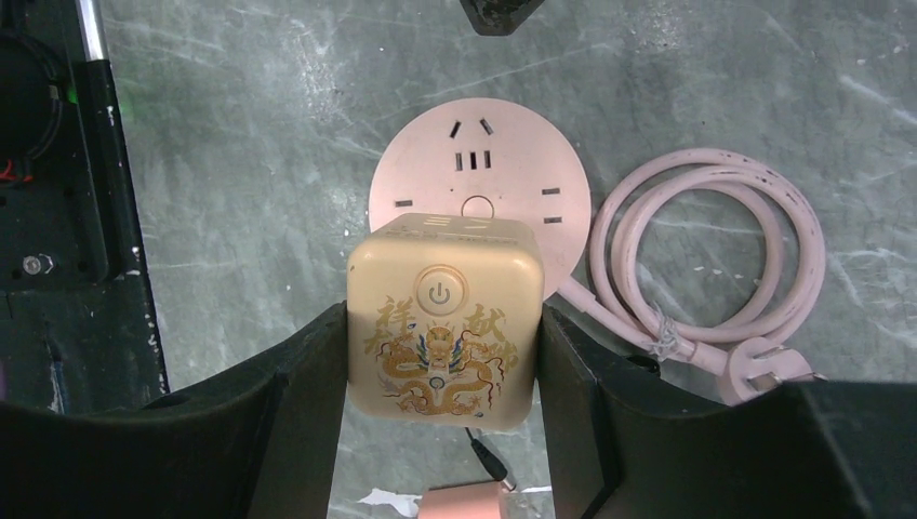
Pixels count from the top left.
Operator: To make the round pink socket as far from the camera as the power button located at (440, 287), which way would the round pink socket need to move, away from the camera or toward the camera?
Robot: Toward the camera
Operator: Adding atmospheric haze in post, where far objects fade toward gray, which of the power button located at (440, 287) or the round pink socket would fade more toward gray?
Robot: The round pink socket
